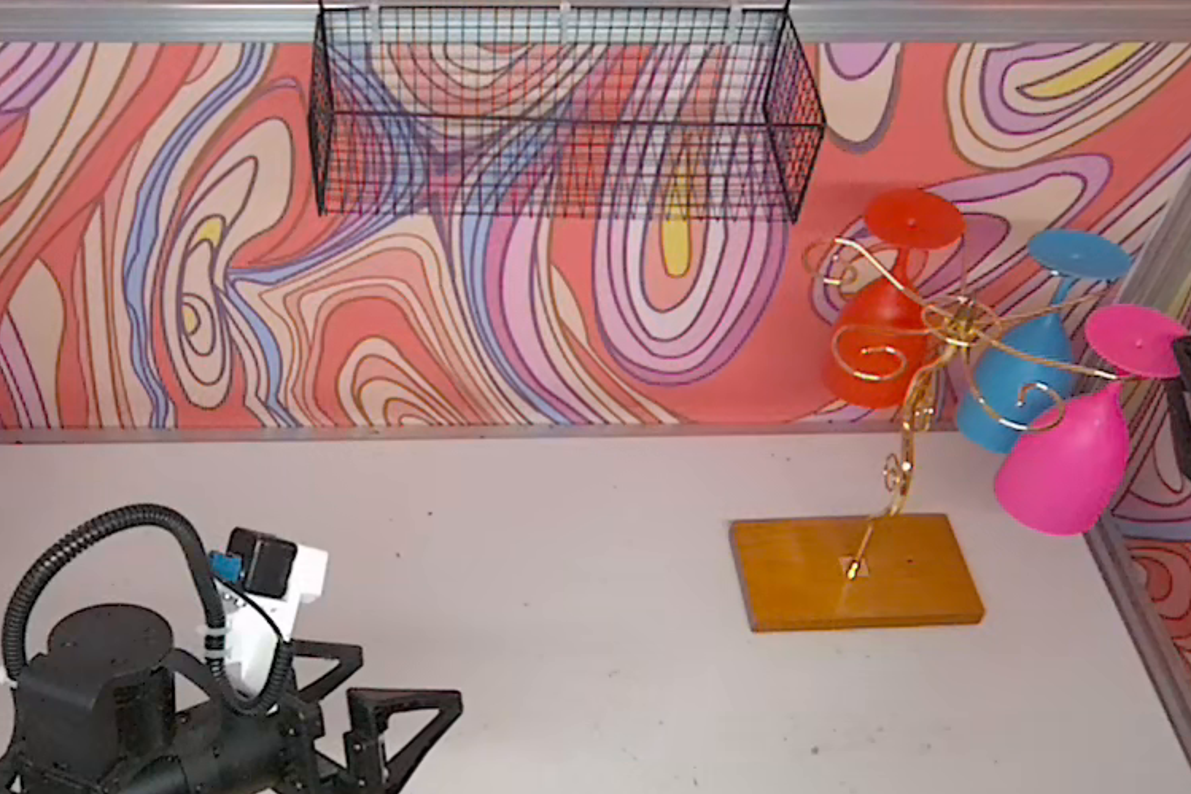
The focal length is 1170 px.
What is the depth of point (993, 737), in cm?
100.9
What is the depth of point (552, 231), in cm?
111.2
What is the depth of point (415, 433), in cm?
127.0
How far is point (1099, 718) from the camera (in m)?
1.025
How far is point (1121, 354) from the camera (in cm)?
82.0
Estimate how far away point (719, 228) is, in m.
1.116
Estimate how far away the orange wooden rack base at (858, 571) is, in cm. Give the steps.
Edge pixels: (740, 578), (977, 564)
Actual size ≈ 22.4 cm
Size in the image = √((977 − 740)² + (578 − 564)²) = 237 px
Distance = focal length × actual size ÷ size in the image = 1170 × 22.4 ÷ 237 = 110.6 cm
